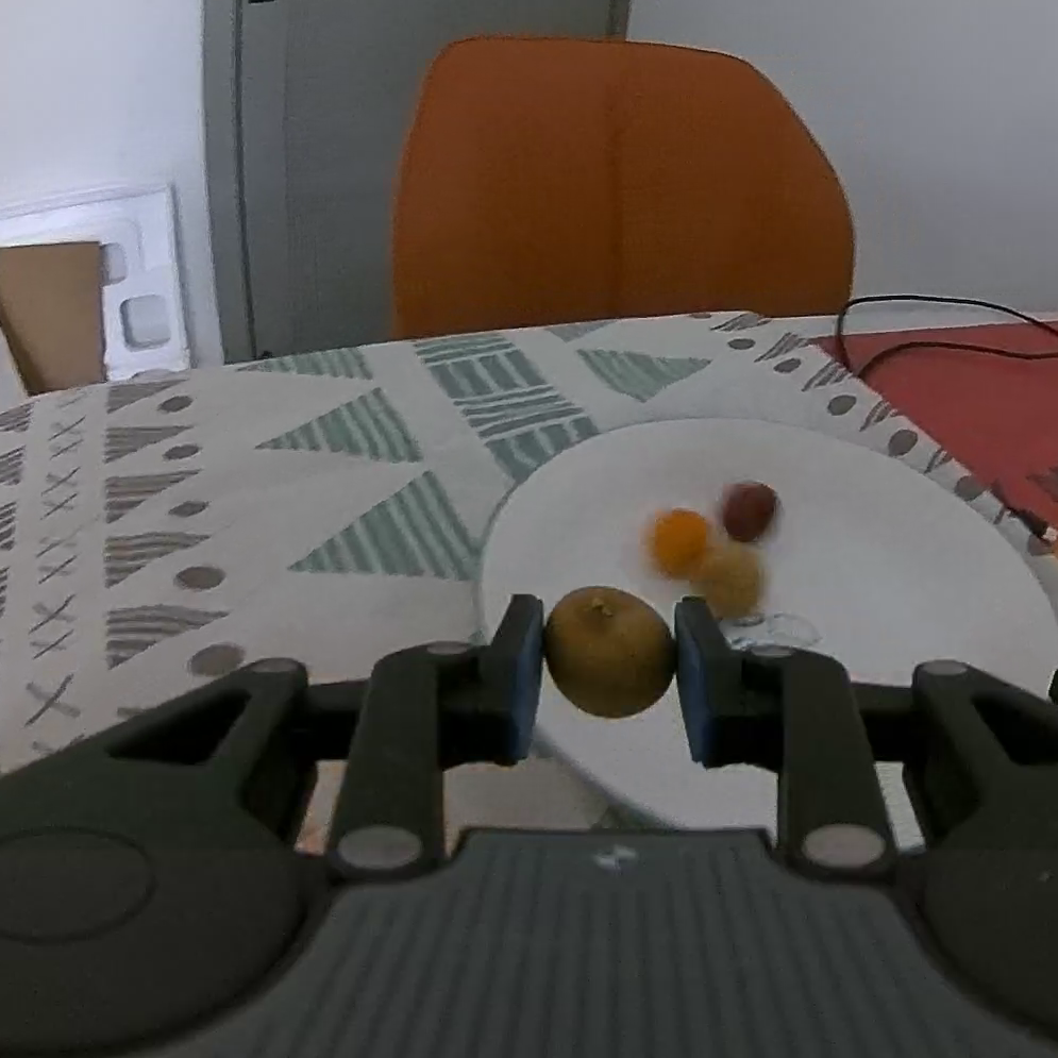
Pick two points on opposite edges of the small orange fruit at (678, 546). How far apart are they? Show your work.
Actual span ~ 2.6 cm
Endpoints: (678, 508), (678, 577)
Span in pixels = 577 - 508 = 69 px
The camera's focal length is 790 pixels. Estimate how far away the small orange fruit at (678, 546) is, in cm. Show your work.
Distance = focal length * actual span / span in pixels = 790 * 2.6 / 69 = 29.8 cm
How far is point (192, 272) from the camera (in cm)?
143.7
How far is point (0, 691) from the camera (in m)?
0.201
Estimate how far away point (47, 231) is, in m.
1.228
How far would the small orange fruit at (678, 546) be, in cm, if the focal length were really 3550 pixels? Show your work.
Distance = focal length * actual span / span in pixels = 3550 * 2.6 / 69 = 133.8 cm
